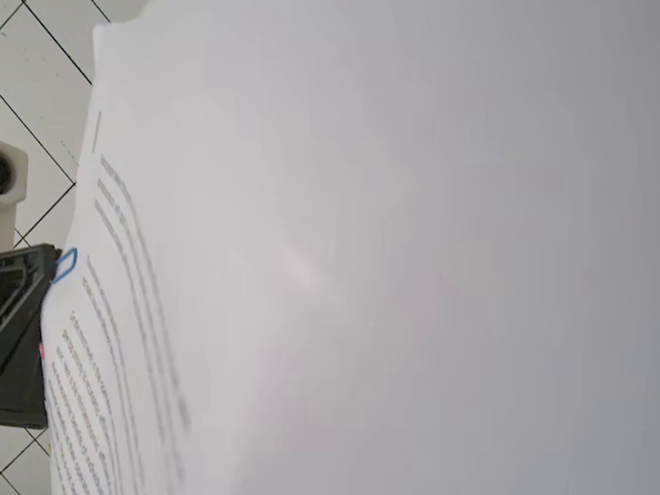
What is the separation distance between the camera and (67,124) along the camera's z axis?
0.578 metres

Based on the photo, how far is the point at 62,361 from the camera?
12.5cm

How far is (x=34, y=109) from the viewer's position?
1.870 feet

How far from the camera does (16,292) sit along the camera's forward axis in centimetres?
20.0

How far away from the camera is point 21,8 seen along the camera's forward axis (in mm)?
570
